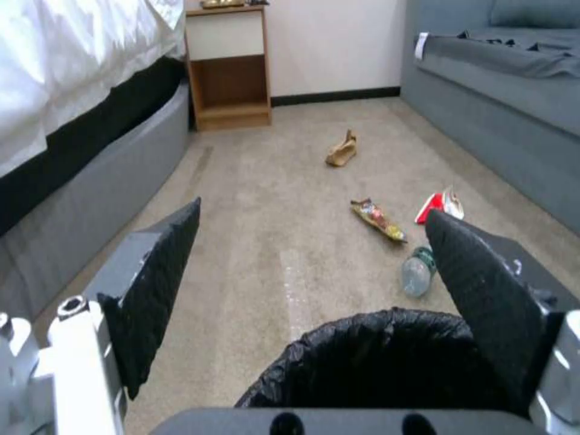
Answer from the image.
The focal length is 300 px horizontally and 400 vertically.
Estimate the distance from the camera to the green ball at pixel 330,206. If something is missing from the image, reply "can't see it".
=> can't see it
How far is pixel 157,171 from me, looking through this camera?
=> ~41.7 inches
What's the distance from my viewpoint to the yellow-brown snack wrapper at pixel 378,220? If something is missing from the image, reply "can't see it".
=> ~33.5 inches
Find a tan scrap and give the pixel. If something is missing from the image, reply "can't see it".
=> 342,149
